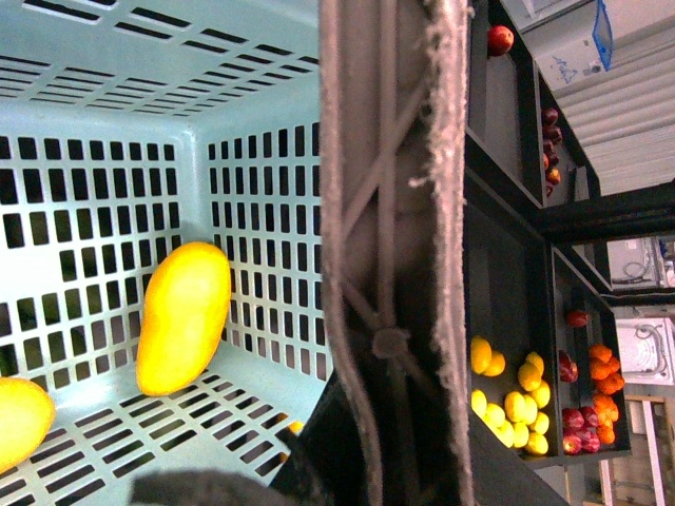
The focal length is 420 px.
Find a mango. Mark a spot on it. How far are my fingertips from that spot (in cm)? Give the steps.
Where the fingertips would meet: at (374, 347), depth ≈ 10.2 cm
Mango: at (181, 317), depth ≈ 29.8 cm
Forward = object depth - fingertip depth = 29.8 - 10.2 = 19.6 cm
Right of the fingertips ≈ -11.9 cm
Down from the fingertips ≈ 2.0 cm
Distance = sqrt(forward^2 + right^2 + down^2) = sqrt(19.6^2 + (-11.9)^2 + 2.0^2) = 23.0 cm
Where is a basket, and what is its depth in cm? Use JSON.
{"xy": [254, 201], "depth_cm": 31.4}
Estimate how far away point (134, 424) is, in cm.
29.3
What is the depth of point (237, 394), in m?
0.326
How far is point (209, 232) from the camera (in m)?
0.350
